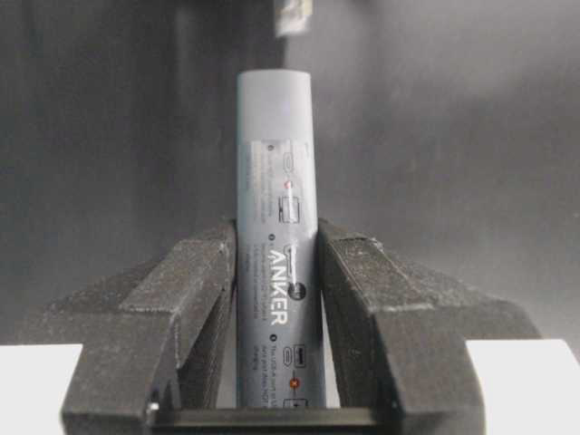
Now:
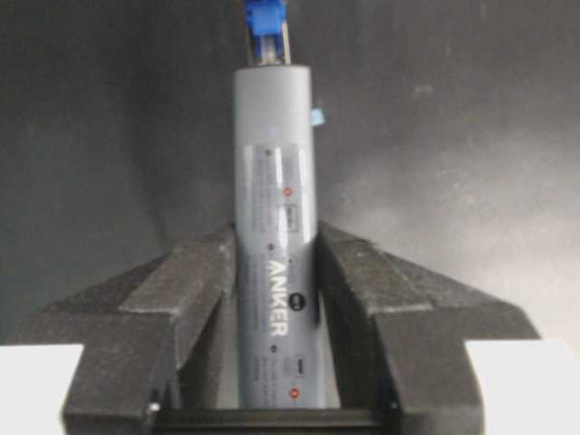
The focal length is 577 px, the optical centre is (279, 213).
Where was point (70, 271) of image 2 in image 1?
[27, 200]
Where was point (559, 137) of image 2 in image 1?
[516, 154]
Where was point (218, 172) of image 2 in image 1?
[199, 131]
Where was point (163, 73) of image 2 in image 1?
[167, 33]
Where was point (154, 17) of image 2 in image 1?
out of view
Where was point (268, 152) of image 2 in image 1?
moved
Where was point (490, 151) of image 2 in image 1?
[454, 156]
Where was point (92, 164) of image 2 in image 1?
[78, 102]
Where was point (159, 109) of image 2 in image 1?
[156, 63]
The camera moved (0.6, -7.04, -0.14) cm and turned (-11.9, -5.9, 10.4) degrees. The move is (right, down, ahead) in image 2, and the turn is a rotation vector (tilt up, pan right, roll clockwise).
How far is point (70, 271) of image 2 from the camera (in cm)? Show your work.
In image 1: (27, 200)
Lens distortion: small
Corrected for the turn = (27, 200) rotated by (11.9, 5.9, -10.4) degrees = (82, 121)
Parallax in y = 121 - 271 = -150 px
Pixels from centre = 121 - 213 = -92 px
Depth = (focal length * move down - pixels from centre * move ahead) / parallax = (577 * (-7.04) - (-92) * (-0.14)) / (-150) = (-4062.08 - 12.88) / (-150) = -4074.96 / (-150) = 27.2 cm
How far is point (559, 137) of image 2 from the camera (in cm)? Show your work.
In image 1: (516, 154)
Lens distortion: small
Corrected for the turn = (516, 154) rotated by (11.9, 5.9, -10.4) degrees = (576, -31)
Parallax in y = -31 - 137 = -168 px
Pixels from centre = -31 - 213 = -244 px
Depth = (focal length * move down - pixels from centre * move ahead) / parallax = (577 * (-7.04) - (-244) * (-0.14)) / (-168) = (-4062.08 - 34.16) / (-168) = -4096.24 / (-168) = 24.4 cm
